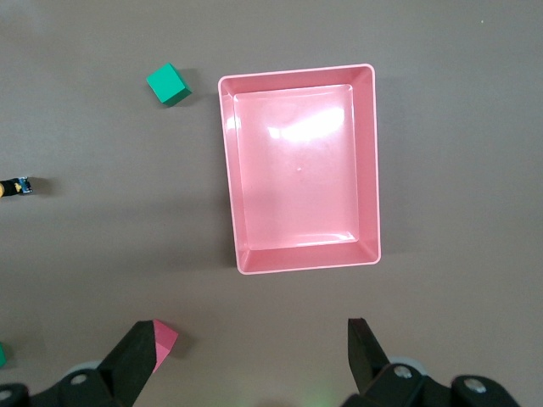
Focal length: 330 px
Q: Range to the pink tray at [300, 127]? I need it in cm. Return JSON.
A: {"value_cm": 60.6}
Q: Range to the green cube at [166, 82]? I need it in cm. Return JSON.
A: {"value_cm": 55.1}
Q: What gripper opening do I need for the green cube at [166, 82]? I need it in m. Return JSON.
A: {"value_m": 0.051}
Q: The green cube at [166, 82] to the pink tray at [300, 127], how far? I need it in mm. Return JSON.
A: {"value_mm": 245}
